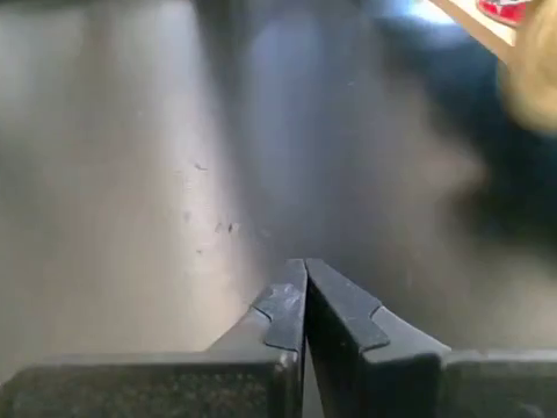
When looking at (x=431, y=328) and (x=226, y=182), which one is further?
(x=226, y=182)

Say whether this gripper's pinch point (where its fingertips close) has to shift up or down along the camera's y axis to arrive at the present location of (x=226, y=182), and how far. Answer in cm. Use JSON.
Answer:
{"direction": "up", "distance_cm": 3.4}

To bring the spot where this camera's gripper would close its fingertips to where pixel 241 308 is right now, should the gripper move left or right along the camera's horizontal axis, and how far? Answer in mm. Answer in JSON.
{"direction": "left", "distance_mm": 25}

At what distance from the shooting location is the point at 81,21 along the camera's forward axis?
0.366 meters

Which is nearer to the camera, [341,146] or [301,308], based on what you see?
[301,308]

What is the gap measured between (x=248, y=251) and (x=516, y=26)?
0.230 meters

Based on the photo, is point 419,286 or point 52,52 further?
point 52,52

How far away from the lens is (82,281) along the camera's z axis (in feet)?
0.579

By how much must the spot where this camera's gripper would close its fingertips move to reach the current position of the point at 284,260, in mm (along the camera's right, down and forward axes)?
(-6, 6, 76)

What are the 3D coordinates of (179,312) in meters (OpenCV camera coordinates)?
(-0.044, 0.046, 0.167)

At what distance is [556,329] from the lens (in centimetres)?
16.4

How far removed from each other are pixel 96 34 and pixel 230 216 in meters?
0.263

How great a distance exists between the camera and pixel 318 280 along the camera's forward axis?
3.49 inches

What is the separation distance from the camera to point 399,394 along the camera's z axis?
46 millimetres

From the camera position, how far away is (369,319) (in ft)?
0.227

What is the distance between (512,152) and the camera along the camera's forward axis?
24.0 centimetres

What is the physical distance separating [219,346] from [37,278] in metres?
0.159

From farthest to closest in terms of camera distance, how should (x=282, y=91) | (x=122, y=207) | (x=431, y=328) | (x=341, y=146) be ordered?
1. (x=282, y=91)
2. (x=341, y=146)
3. (x=122, y=207)
4. (x=431, y=328)

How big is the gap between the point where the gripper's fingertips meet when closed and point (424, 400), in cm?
6.9

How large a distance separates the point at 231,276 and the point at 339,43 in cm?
24.9

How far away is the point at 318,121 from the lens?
0.259m

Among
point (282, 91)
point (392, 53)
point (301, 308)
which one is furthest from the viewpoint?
point (392, 53)

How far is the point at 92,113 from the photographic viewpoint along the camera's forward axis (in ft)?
0.871

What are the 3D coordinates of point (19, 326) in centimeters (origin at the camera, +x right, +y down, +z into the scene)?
(-11.4, 5.2, 16.2)

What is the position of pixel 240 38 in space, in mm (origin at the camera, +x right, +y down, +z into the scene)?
(-34, -153, 340)

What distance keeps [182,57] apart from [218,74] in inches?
1.73

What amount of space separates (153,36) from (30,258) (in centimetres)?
24.2
